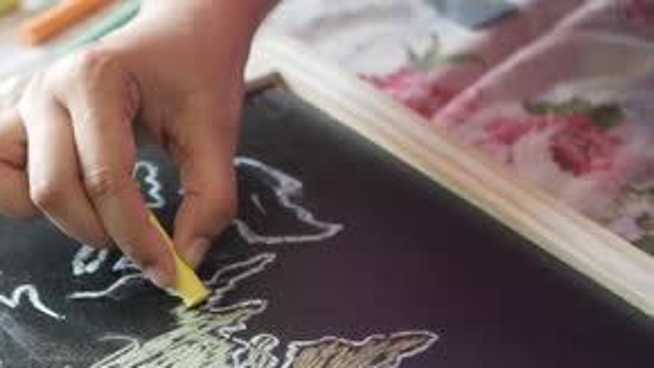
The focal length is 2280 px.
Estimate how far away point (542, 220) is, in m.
1.06
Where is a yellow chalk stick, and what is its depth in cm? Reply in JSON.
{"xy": [183, 274], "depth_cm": 102.6}
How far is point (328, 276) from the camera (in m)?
1.03
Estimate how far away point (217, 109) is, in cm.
105.7
